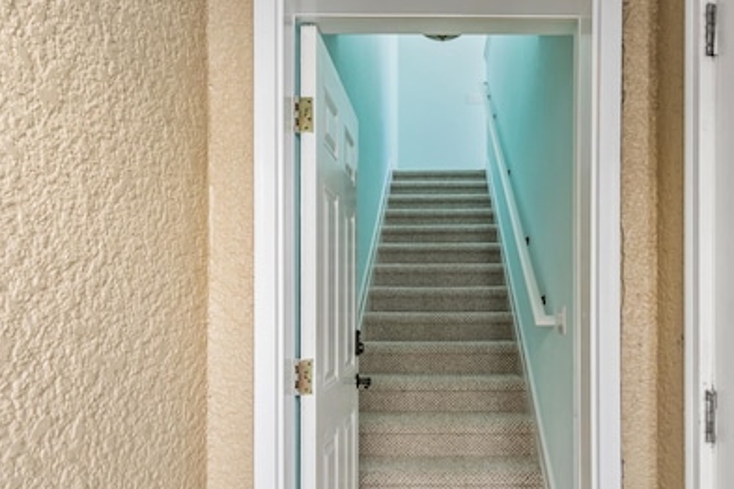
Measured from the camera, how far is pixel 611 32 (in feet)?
4.39

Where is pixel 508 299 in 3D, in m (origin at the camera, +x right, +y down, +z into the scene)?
(0.88, 0.34, 3.65)

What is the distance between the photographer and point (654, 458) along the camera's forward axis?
49.2 inches

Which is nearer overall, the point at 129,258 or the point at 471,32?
the point at 129,258

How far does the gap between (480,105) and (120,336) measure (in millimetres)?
5109

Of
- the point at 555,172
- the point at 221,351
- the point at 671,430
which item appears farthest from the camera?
the point at 555,172

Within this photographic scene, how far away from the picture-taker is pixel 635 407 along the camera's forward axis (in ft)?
4.18

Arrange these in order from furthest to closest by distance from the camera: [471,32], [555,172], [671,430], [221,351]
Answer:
[555,172]
[471,32]
[221,351]
[671,430]

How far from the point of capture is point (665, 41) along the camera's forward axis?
1.28 metres

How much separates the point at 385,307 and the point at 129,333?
2909 mm

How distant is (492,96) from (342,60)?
5.99 ft

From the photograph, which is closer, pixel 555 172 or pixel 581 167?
pixel 581 167

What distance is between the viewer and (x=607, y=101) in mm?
1330

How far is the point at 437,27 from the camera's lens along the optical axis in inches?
64.1

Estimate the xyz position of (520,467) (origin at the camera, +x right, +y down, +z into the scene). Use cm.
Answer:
(69, 101, 259)

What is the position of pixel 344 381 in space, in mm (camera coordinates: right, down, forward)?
(-69, 453, 1969)

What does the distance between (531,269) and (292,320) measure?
1718mm

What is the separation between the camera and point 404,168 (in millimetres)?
5655

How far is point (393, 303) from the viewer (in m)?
3.91

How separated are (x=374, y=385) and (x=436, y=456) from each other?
495mm

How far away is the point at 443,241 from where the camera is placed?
451 cm

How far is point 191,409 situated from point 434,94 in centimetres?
487
